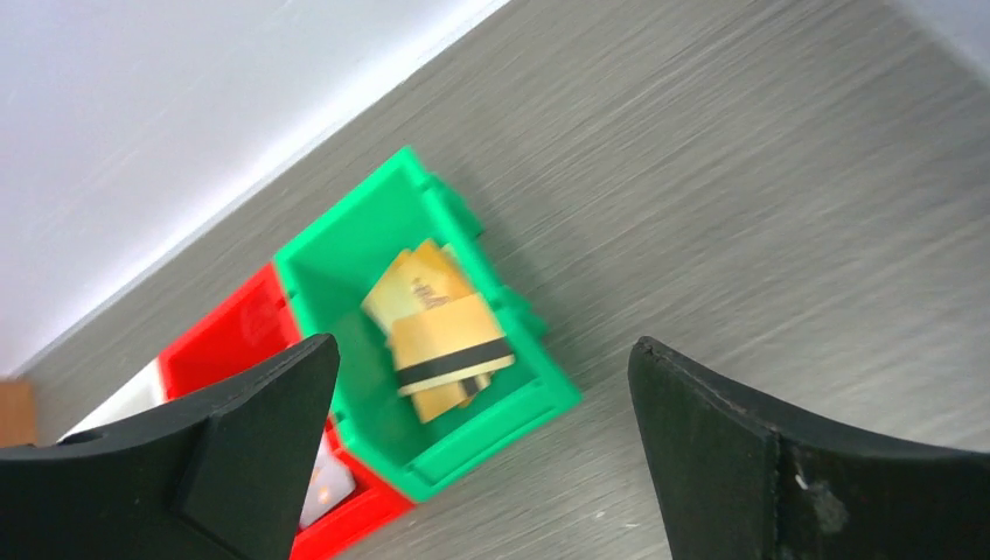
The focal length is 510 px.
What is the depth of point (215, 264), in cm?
47.7
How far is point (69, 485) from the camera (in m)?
0.06
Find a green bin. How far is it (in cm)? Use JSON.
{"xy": [350, 263], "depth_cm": 35.0}
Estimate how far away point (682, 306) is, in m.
0.30
